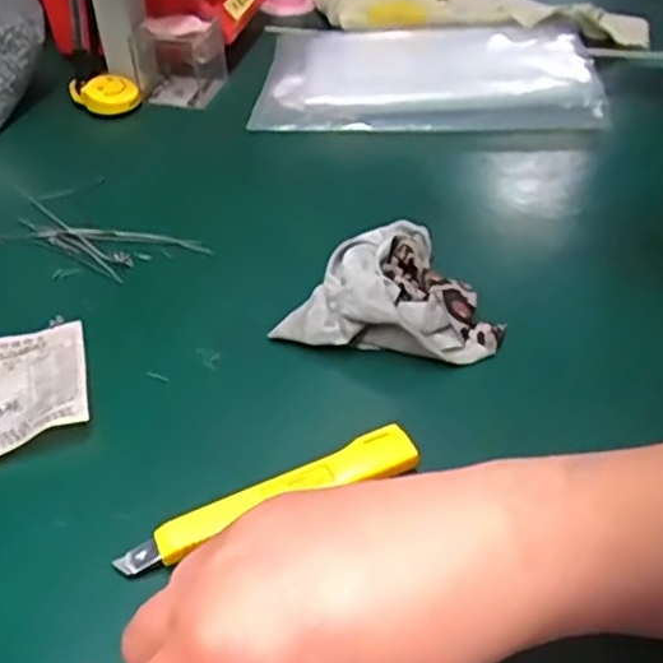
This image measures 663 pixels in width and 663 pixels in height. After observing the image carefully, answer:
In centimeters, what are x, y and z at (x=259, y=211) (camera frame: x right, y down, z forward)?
(-5.5, -9.1, 58.9)

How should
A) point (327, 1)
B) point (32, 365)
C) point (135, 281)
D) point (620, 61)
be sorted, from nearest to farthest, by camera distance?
point (32, 365), point (135, 281), point (620, 61), point (327, 1)

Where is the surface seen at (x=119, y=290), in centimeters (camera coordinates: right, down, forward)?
(-12.2, -2.4, 44.8)

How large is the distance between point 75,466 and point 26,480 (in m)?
0.02

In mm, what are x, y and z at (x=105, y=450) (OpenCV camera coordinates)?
(-103, 54, 354)

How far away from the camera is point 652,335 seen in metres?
0.56

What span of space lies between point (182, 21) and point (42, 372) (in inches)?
13.95

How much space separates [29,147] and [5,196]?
84 millimetres

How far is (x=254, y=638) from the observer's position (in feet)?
0.66

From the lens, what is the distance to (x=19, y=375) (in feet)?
1.29

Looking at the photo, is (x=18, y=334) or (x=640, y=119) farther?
(x=640, y=119)

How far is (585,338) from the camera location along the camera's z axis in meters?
0.60

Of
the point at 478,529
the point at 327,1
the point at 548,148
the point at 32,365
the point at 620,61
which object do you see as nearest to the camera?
the point at 478,529

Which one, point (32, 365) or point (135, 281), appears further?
point (135, 281)

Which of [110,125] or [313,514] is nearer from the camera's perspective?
[313,514]

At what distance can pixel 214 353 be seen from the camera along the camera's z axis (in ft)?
1.32

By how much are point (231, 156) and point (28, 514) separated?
32.2 cm

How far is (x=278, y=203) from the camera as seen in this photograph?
1.931 feet

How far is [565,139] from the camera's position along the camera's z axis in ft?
1.84

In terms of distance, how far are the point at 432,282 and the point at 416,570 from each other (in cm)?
21.9

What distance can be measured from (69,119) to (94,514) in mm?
396

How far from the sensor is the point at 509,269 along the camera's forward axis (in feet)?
1.95

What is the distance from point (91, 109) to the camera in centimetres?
61.5
